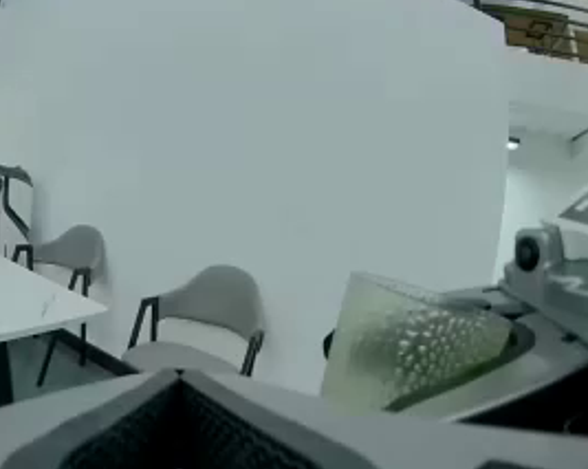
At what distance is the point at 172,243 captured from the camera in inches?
62.60

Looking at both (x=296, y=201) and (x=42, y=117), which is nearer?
(x=296, y=201)

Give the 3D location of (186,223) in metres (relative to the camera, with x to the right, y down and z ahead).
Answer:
(-0.522, -0.051, 1.577)

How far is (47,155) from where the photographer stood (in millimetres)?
1781

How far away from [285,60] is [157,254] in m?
1.161

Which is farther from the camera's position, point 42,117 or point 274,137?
point 42,117

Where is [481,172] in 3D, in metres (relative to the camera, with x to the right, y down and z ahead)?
(0.759, -0.231, 1.345)

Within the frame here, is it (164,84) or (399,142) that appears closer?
(399,142)

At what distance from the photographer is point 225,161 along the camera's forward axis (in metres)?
1.548

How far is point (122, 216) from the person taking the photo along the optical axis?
5.413 ft

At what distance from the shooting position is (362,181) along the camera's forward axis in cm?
143.5

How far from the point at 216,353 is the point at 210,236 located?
1.899 ft

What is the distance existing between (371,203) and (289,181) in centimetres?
35.7

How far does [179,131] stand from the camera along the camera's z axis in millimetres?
1598

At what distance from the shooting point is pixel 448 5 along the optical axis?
1353 mm

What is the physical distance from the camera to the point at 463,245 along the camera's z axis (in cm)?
135.8

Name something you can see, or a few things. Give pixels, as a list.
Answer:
- cup (417,342)

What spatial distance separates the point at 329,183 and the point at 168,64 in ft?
3.632
